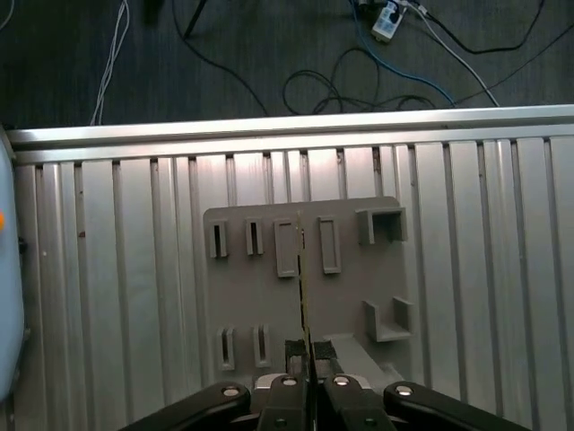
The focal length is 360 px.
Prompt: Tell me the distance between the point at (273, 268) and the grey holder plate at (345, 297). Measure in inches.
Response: 3.2 in or so.

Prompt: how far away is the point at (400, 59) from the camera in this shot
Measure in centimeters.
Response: 128.0 cm or so.

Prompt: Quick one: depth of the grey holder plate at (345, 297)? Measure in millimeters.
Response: About 372 mm from the camera.

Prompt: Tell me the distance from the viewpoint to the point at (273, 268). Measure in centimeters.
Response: About 36.9 cm from the camera.

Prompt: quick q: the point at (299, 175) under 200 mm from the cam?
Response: no

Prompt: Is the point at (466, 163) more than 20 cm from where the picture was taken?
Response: yes

